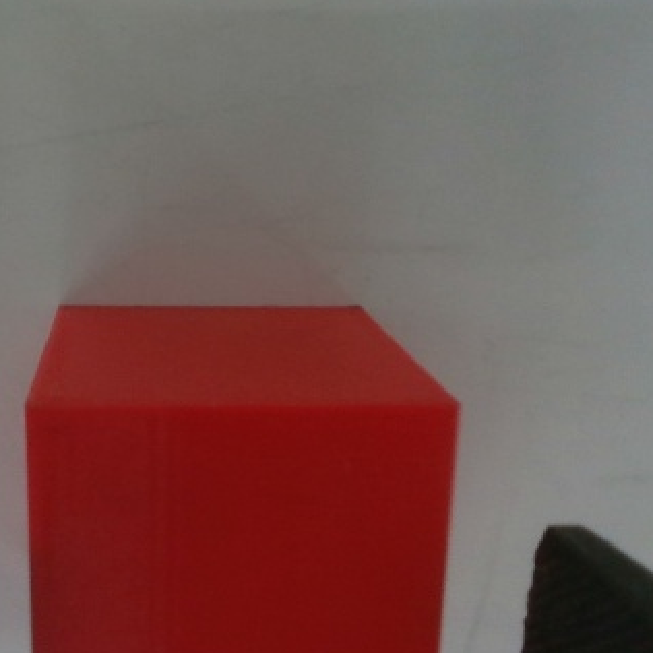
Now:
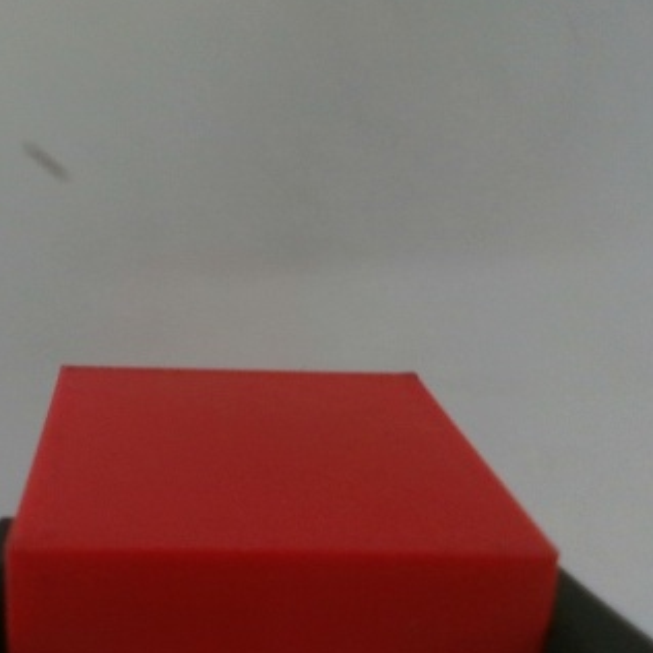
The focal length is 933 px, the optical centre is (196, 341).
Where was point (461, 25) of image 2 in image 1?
out of view
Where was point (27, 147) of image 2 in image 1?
out of view
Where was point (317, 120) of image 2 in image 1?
out of view
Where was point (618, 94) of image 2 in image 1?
out of view
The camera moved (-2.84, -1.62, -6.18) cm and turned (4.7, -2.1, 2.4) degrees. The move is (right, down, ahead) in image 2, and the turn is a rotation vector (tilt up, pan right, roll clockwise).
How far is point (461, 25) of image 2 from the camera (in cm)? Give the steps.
Match in image 1: out of view, so can't triangulate
Estimated depth ≈ 19.3 cm
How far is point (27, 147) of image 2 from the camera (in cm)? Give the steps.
Match in image 1: out of view, so can't triangulate
Estimated depth ≈ 19.4 cm
